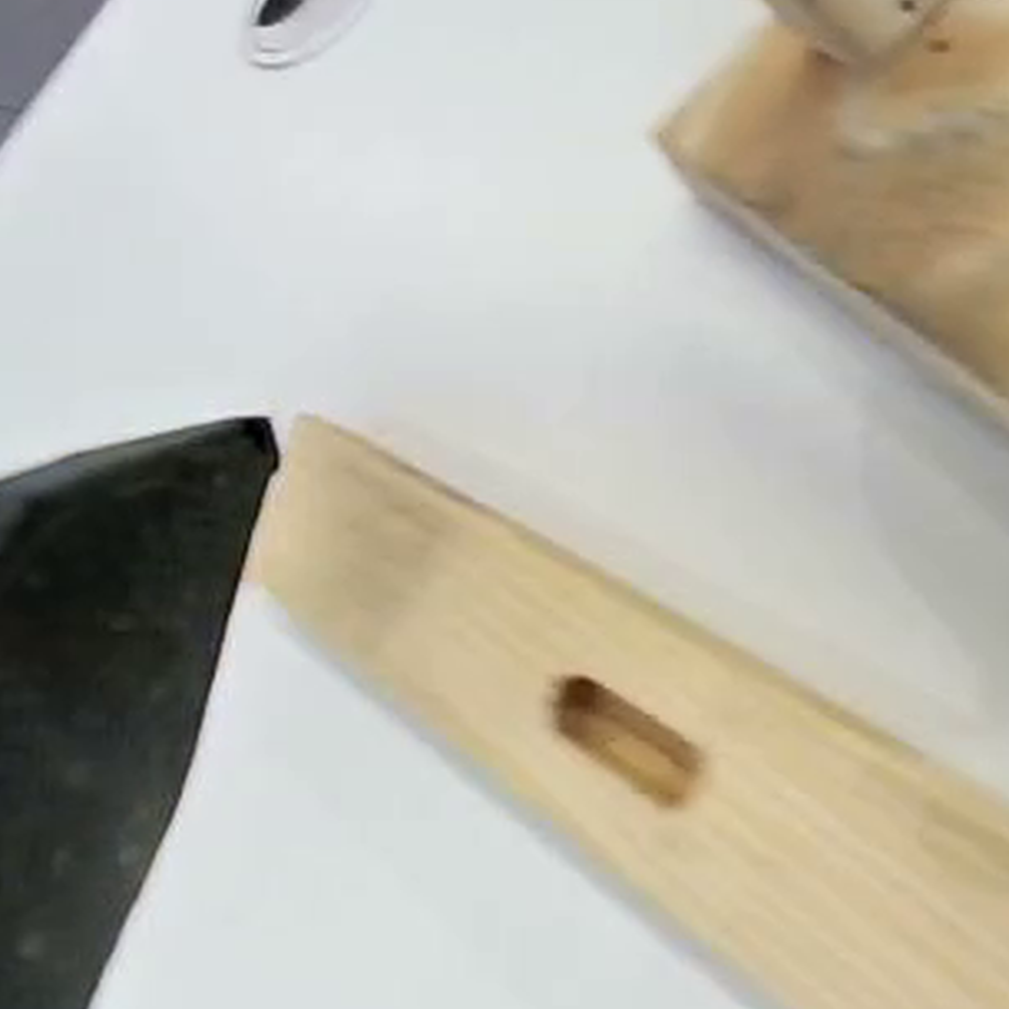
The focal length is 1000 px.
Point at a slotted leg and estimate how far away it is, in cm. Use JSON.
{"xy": [765, 822], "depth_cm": 15.5}
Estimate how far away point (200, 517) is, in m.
0.085
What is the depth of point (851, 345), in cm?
19.6
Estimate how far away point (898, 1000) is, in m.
0.137
